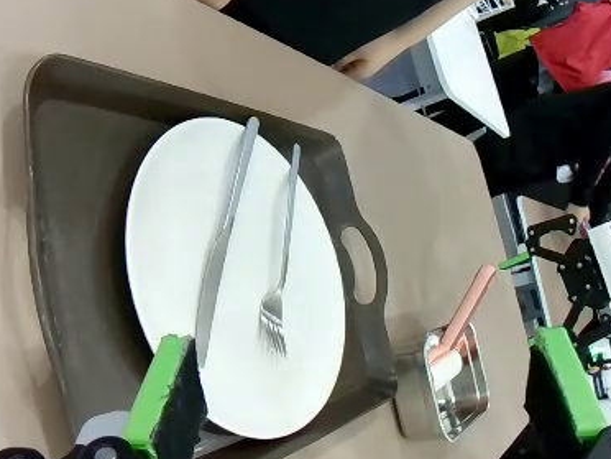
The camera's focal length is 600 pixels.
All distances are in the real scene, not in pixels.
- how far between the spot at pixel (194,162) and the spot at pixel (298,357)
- 18.3 centimeters.
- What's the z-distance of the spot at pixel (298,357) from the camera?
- 49.6 centimeters.
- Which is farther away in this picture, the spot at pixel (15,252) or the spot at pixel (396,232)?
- The spot at pixel (396,232).
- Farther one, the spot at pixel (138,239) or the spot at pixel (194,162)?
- The spot at pixel (194,162).
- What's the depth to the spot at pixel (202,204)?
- 45.2 centimeters.
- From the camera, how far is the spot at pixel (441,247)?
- 89.8 centimeters.
